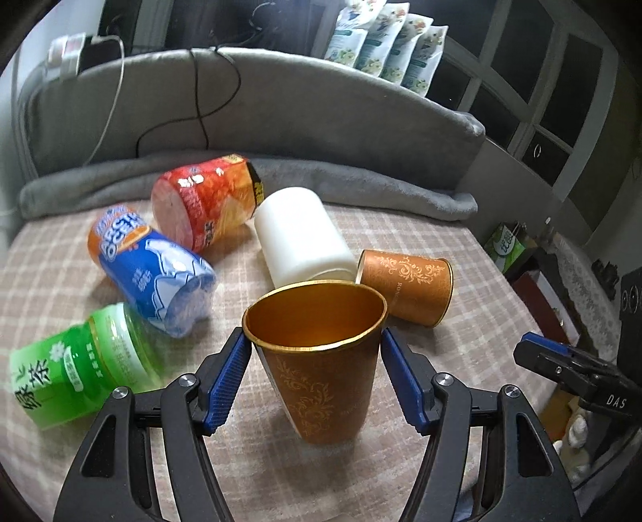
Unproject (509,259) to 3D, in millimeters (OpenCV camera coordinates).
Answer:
(570, -22, 562)

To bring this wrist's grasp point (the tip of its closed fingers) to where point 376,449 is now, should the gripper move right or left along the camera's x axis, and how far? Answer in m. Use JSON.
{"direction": "right", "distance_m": 0.046}

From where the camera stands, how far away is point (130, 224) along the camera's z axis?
159 millimetres

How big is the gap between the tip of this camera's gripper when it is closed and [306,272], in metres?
0.057

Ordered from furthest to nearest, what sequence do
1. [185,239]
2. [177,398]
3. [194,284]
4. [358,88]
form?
[358,88], [185,239], [194,284], [177,398]

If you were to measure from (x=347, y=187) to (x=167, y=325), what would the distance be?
29.4cm

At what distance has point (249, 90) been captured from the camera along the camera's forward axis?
0.244 meters

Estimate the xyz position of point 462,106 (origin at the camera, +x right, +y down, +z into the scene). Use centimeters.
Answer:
(84.2, -92.1, 100.6)

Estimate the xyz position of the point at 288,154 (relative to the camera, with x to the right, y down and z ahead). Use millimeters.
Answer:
(-40, -163, 329)

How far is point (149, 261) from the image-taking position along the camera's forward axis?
5.50 inches

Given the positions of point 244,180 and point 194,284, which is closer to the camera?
point 194,284

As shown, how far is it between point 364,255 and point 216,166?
16.4 centimetres

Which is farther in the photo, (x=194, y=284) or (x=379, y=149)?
(x=379, y=149)

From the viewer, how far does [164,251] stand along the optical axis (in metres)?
0.147

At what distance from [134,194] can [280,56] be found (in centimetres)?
26.1

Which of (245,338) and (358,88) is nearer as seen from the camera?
(245,338)

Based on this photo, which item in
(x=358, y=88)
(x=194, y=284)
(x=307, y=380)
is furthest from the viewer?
(x=358, y=88)

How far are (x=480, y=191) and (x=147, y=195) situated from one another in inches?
25.86

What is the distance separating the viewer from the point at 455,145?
14.53 inches

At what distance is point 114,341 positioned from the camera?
0.097 m

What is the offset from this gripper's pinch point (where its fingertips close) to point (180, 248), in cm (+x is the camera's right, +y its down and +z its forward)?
(-9.9, -4.8, 3.1)

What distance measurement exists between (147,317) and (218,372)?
97 millimetres

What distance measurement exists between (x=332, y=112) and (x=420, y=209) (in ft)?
0.708

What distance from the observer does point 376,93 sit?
0.282m

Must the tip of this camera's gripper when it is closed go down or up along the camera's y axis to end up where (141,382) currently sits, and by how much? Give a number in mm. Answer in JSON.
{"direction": "down", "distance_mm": 32}

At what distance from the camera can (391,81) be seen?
1.358 feet

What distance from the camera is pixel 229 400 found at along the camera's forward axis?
0.269 ft
